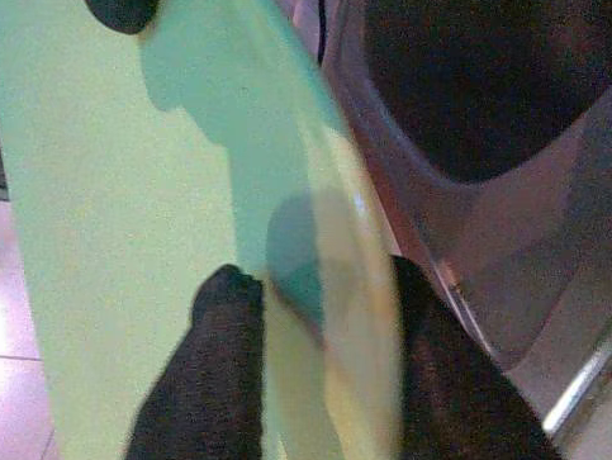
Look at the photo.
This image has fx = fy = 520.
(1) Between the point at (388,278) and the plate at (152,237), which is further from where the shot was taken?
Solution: plate at (152,237)
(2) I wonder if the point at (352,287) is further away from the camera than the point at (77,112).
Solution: No
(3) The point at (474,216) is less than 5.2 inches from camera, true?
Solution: No
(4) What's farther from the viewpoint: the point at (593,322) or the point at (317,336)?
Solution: point at (593,322)
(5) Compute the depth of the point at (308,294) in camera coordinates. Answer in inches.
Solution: 3.6
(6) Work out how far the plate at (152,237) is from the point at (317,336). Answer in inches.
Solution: 2.9
